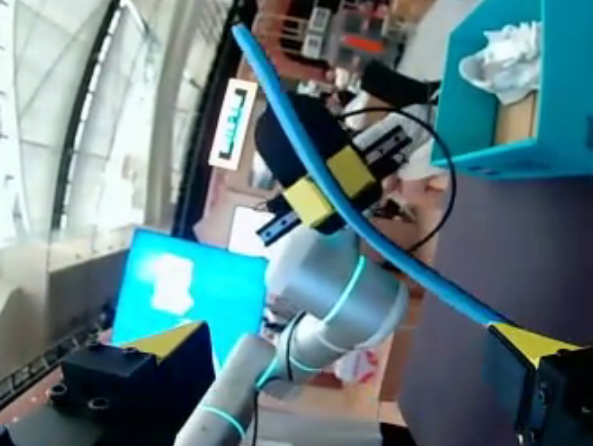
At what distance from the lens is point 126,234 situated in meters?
6.318

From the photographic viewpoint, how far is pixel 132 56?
5.654 metres

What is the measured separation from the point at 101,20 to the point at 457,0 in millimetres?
5325

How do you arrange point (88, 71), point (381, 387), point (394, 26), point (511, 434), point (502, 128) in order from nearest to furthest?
point (511, 434)
point (502, 128)
point (381, 387)
point (394, 26)
point (88, 71)

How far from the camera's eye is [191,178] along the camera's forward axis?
690.9 centimetres

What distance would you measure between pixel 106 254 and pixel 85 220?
688 millimetres

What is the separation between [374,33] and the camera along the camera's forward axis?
193.82 inches

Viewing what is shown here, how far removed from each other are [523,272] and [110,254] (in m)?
6.634

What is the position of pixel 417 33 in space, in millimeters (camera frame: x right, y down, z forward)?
(1554, -2502, 4362)

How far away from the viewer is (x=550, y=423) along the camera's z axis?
0.063 meters

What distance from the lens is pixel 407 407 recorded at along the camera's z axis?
2.971ft

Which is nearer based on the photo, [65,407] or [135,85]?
[65,407]

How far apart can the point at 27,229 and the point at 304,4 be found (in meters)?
5.998

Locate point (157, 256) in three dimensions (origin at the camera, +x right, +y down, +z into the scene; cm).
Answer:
(-61.6, 15.3, 159.2)

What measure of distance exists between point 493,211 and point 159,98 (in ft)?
21.362

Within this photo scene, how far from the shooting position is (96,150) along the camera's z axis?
5618 mm

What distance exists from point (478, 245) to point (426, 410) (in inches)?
16.32

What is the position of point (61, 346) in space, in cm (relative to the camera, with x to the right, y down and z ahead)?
(-378.5, 200.3, 498.3)

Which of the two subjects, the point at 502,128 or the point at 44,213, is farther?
the point at 44,213

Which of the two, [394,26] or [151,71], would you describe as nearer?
[394,26]

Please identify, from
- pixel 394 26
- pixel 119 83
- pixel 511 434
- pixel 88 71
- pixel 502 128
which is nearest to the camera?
pixel 511 434

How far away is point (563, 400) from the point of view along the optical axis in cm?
5.9

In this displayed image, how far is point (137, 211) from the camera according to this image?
6483 millimetres
